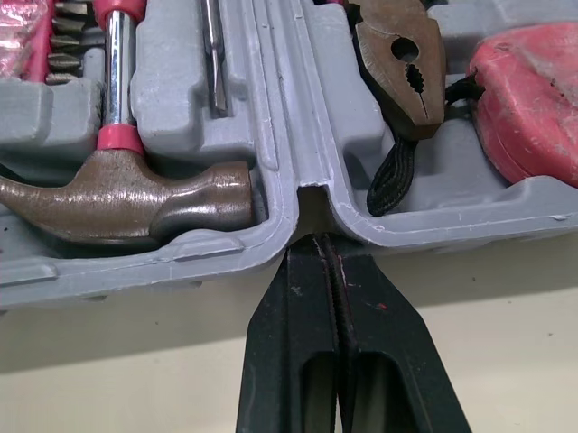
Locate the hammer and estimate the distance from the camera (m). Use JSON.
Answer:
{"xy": [127, 203], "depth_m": 0.086}

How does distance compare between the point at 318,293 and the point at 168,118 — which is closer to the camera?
the point at 318,293

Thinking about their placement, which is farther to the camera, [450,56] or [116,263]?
[450,56]

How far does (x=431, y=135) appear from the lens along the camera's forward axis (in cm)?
10.0

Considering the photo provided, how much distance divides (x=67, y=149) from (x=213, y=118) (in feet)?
0.132

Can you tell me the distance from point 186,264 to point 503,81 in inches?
3.77

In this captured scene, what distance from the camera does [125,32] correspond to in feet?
0.357

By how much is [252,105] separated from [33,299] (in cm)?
6.8

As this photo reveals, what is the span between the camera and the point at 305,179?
85 millimetres

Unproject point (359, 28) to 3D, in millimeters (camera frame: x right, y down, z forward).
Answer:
(20, -56, 106)

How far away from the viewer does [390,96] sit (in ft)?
0.316

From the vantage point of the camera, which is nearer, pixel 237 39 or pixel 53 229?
pixel 53 229

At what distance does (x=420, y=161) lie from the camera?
10.3cm

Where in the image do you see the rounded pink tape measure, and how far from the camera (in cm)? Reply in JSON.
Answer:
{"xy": [533, 100], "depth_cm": 9.2}

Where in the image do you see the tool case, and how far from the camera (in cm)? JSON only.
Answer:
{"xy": [185, 107], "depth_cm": 9.6}

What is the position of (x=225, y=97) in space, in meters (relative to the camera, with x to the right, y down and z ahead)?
(-0.019, -0.033, 0.100)

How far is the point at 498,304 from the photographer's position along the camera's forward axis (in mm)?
92

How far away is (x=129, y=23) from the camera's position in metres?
0.111

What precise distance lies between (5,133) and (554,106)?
143mm

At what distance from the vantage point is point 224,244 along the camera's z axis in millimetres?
78
